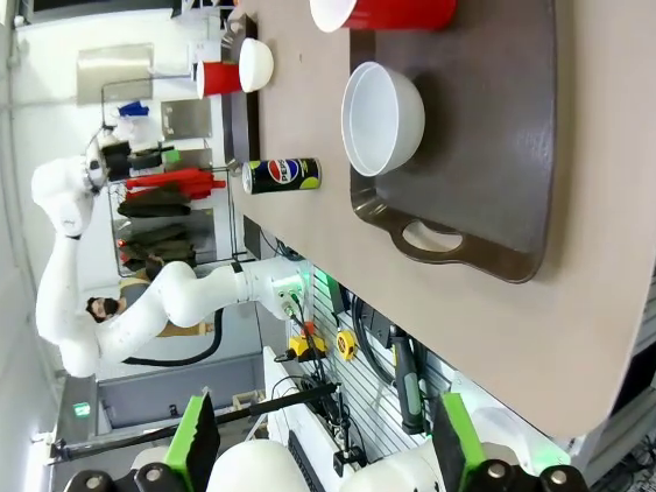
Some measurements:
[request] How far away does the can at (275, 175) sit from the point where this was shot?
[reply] It's roughly 0.618 meters from the lens.
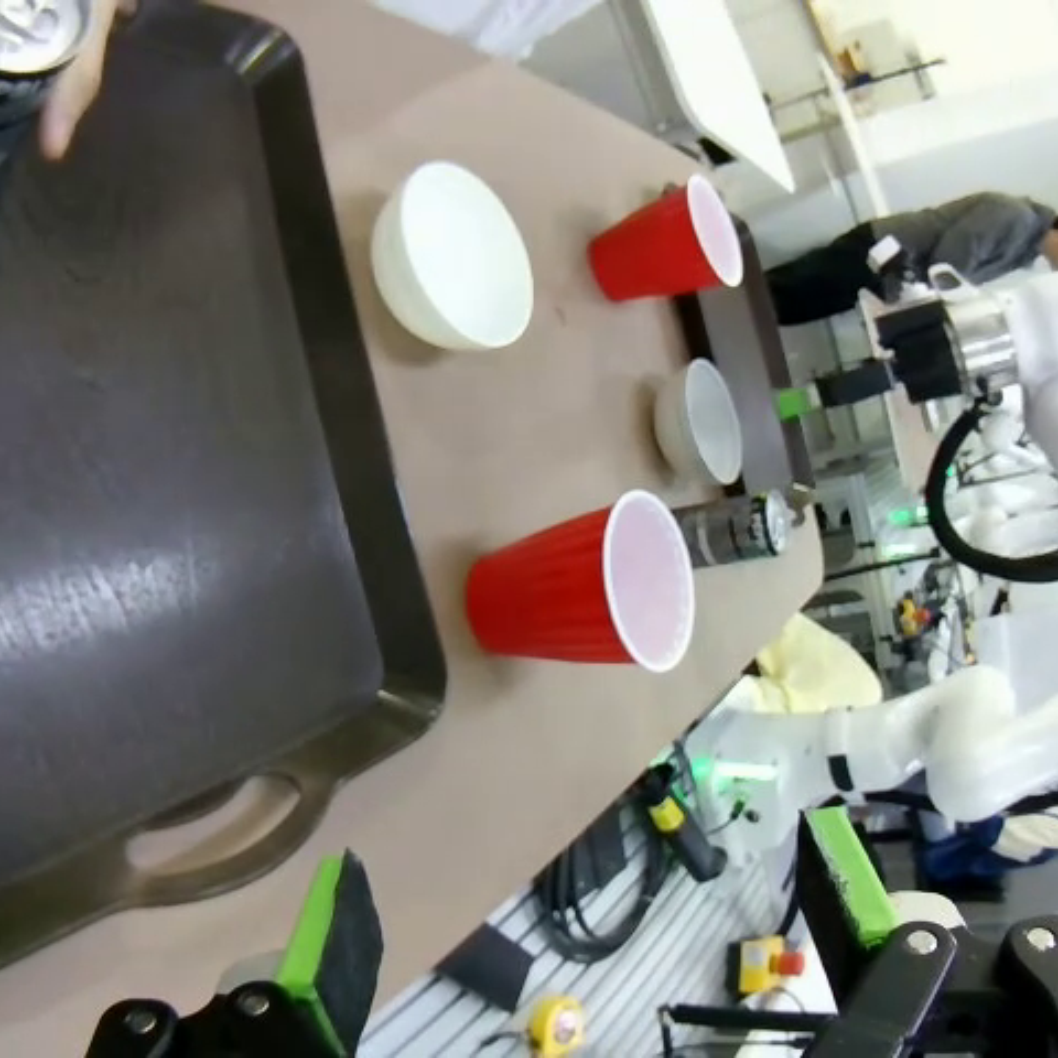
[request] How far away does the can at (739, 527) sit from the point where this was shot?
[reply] It's roughly 0.588 meters from the lens.
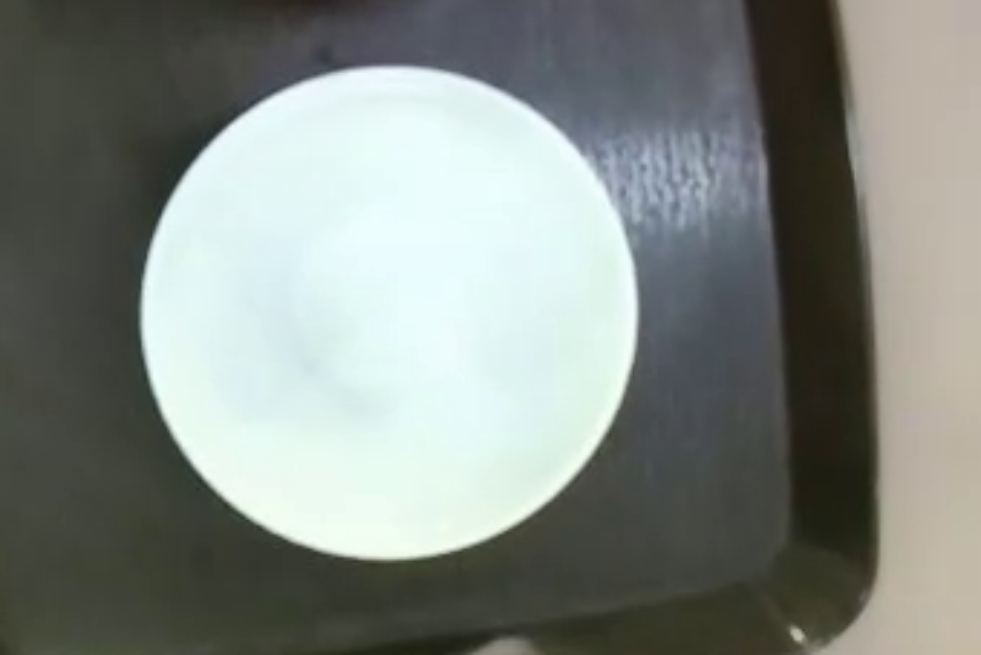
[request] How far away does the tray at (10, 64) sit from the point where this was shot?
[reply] It's roughly 0.268 meters from the lens.
